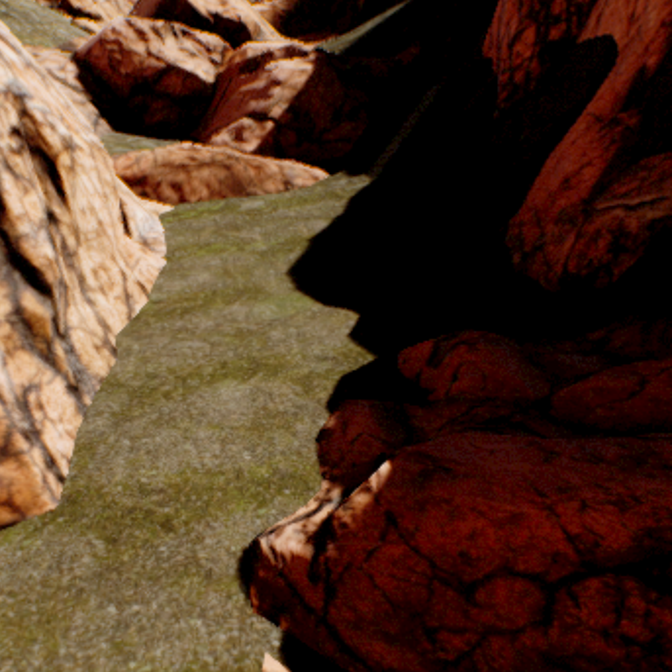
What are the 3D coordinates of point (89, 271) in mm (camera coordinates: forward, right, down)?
(11482, -4626, -1161)

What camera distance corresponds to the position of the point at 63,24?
47062mm

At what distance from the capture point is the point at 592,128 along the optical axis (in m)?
12.9

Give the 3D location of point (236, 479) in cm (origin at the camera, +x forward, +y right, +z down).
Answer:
(828, -138, 198)

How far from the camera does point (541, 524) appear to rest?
20.5 ft

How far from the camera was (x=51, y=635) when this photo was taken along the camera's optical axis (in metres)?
6.01

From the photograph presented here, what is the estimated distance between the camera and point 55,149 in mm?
11352

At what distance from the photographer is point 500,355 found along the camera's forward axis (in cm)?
974

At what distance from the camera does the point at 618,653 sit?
5.90 meters

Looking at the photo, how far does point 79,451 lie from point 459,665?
19.6 ft

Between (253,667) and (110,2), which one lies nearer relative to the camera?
(253,667)

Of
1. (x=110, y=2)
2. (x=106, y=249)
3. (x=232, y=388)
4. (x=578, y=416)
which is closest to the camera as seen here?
(x=578, y=416)

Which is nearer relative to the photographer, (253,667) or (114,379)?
(253,667)

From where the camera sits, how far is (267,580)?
6574 millimetres

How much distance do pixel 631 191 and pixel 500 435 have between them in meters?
5.86

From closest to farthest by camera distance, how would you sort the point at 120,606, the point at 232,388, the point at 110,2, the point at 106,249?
the point at 120,606 → the point at 232,388 → the point at 106,249 → the point at 110,2

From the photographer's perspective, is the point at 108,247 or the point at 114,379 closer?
the point at 114,379

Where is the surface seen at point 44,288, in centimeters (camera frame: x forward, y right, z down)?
(938, -452, -70)

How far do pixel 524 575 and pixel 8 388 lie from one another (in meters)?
6.74

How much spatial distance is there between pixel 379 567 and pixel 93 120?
26047mm

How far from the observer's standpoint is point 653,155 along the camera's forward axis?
11650mm

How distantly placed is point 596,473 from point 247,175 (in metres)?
15.9

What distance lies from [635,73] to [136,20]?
2343 centimetres
